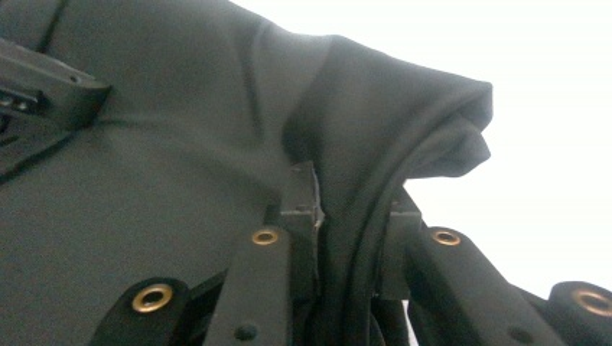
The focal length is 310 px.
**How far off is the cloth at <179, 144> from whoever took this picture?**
134 mm

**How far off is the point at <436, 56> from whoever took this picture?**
164 mm

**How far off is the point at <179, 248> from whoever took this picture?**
112 mm

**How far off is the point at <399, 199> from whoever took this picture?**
79 mm

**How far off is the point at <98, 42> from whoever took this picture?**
160 mm

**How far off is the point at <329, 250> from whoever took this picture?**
82 mm

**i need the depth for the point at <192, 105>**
139 mm

